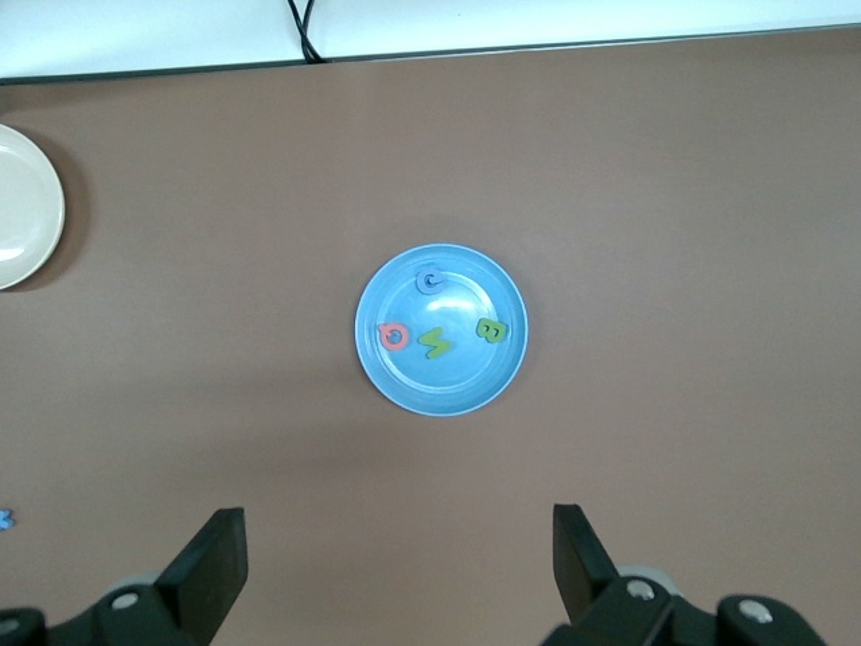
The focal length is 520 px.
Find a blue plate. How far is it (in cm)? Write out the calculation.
Position in the image: (440, 316)
Endpoints: (355, 329), (526, 329)
Size in the image = 526 − 355 = 171 px
Real size ≈ 19.9 cm
Depth = focal length × real size ÷ size in the image = 520 × 19.9 ÷ 171 = 60.5 cm
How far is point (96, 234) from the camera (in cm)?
62.5
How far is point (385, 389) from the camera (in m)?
0.606
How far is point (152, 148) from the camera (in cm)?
62.5
